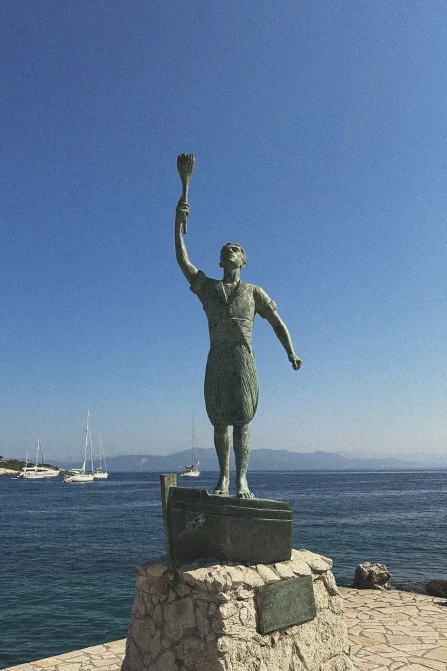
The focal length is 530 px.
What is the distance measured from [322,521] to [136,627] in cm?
2616

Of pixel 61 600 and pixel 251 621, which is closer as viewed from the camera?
pixel 251 621

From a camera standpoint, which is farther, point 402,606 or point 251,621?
point 402,606

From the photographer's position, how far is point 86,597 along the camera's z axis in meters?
12.9

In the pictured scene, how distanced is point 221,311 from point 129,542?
66.3 feet

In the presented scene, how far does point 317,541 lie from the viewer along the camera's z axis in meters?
21.5

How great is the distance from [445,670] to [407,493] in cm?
5537

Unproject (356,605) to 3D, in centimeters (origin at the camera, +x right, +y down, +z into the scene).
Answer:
(242, 491, 965)

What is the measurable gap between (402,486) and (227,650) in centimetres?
7831

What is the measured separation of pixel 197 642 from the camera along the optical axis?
396cm

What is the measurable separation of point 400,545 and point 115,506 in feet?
89.1

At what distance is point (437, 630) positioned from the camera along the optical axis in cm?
777

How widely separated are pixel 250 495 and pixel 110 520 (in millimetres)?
29999

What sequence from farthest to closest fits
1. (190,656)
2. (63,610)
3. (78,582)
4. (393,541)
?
1. (393,541)
2. (78,582)
3. (63,610)
4. (190,656)

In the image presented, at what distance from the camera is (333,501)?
146ft

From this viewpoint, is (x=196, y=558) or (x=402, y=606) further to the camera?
(x=402, y=606)

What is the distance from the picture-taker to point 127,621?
35.5ft

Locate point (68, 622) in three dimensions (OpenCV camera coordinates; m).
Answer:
(-3.13, 5.77, 10.69)

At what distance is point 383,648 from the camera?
22.5 ft

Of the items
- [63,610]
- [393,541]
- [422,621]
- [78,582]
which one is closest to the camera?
[422,621]

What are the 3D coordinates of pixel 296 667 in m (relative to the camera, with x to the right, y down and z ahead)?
(0.57, 2.61, 4.17)

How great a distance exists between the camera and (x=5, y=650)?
9.03 m

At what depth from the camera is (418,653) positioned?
6652 mm
